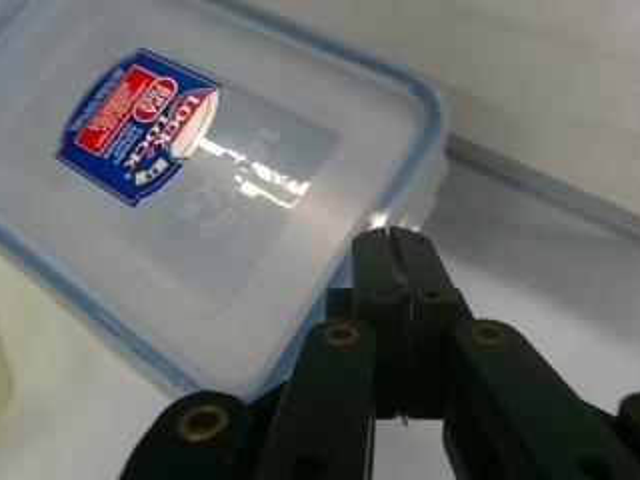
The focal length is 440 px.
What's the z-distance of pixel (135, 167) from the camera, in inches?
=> 6 in
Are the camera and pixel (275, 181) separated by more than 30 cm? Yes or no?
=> no
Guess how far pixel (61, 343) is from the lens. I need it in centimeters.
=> 22 cm
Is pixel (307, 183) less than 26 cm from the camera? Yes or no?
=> yes
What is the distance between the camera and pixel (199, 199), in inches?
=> 6 in
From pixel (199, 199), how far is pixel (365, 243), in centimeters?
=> 6 cm
